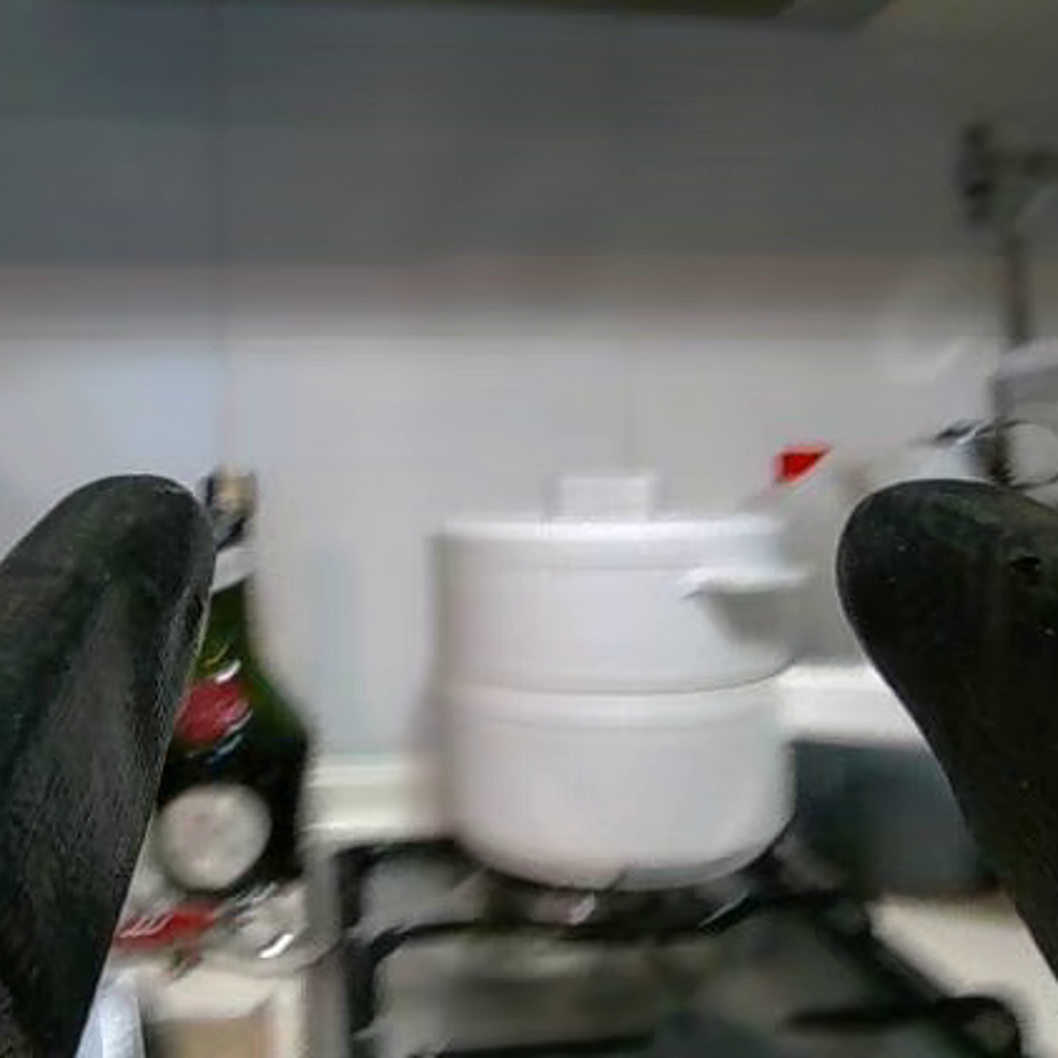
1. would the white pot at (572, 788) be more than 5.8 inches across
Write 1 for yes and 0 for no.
0
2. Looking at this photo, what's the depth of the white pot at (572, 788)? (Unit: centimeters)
46.1
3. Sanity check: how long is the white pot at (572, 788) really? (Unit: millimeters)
165
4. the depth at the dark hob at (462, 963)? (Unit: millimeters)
464
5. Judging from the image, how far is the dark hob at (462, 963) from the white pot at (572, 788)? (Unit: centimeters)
9.6
